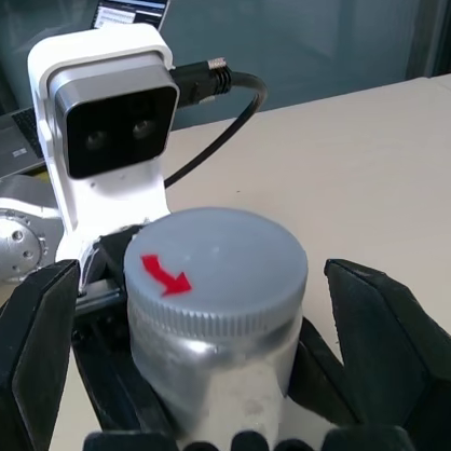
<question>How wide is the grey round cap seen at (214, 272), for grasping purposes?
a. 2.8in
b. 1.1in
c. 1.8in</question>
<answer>c</answer>
